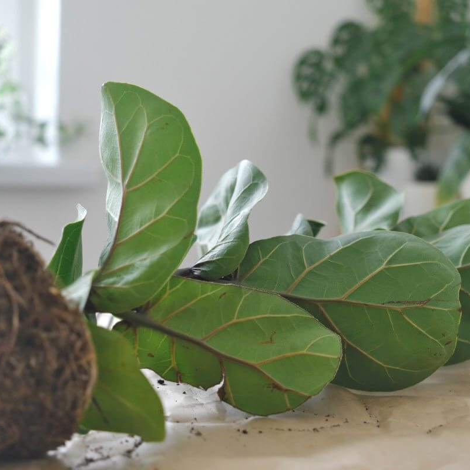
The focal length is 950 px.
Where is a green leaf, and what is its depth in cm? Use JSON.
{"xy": [144, 194], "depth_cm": 73.0}
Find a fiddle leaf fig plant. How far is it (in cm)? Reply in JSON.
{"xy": [278, 279], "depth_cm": 79.1}
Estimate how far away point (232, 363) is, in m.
0.747
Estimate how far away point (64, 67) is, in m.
1.953
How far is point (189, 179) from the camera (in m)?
0.723
